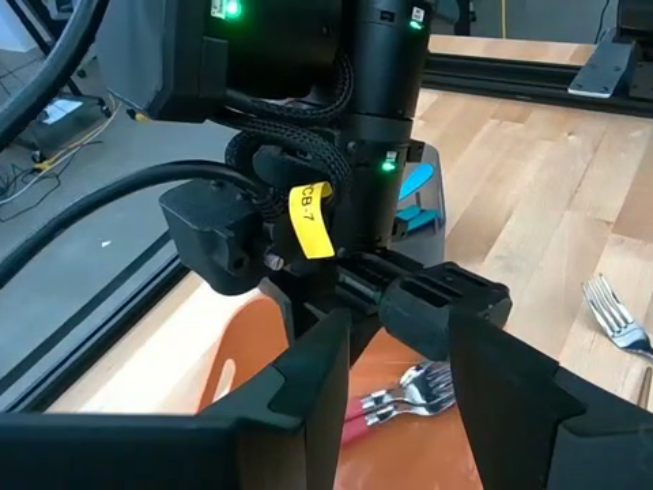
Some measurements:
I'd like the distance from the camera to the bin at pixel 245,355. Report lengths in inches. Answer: 14.5 in
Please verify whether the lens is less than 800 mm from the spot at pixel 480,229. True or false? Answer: true
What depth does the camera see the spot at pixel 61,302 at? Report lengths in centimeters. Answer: 186.5 cm
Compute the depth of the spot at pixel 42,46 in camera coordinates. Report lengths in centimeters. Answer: 280.6 cm
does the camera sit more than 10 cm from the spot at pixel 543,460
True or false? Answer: false
